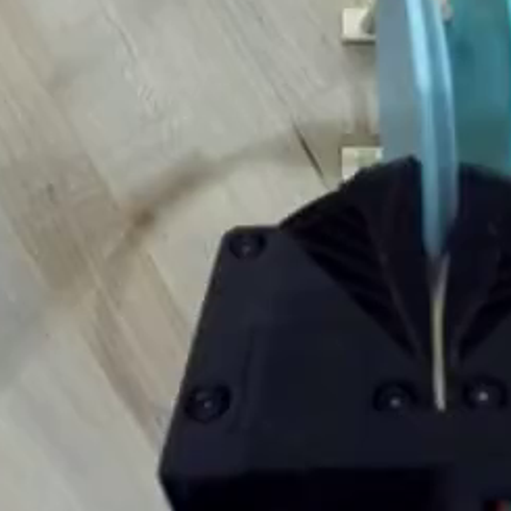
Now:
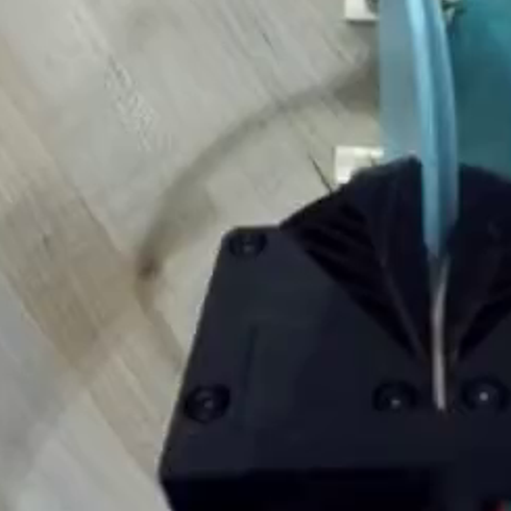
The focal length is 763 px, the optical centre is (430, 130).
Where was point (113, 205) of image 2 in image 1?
[114, 160]
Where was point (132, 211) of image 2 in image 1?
[131, 166]
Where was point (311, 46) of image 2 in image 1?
[300, 29]
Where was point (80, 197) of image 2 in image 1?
[84, 151]
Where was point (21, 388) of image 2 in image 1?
[16, 325]
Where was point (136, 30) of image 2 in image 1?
[145, 6]
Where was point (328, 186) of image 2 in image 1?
[307, 151]
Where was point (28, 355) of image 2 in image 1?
[25, 294]
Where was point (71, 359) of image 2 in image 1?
[66, 299]
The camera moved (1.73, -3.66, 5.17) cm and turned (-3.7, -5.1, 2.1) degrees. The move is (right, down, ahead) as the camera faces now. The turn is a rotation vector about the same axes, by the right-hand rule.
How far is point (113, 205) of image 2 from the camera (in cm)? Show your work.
In image 1: (114, 160)
Lens distortion: small
With the camera's turn undone = (114, 160) rotated by (3.7, 5.1, -2.1) degrees = (192, 120)
Parallax in y = 120 - 205 = -85 px
Pixels from centre = 120 - 130 = -10 px
Depth = (focal length * move down - pixels from centre * move ahead) / parallax = (763 * (-3.66) - (-10) * 5.17) / (-85) = (-2792.58 - (-51.7)) / (-85) = -2740.88 / (-85) = 32.2 cm
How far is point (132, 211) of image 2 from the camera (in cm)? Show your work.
In image 1: (131, 166)
Lens distortion: small
With the camera's turn undone = (131, 166) rotated by (3.7, 5.1, -2.1) degrees = (208, 126)
Parallax in y = 126 - 211 = -85 px
Pixels from centre = 126 - 130 = -4 px
Depth = (focal length * move down - pixels from centre * move ahead) / parallax = (763 * (-3.66) - (-4) * 5.17) / (-85) = (-2792.58 - (-20.68)) / (-85) = -2771.9 / (-85) = 32.6 cm
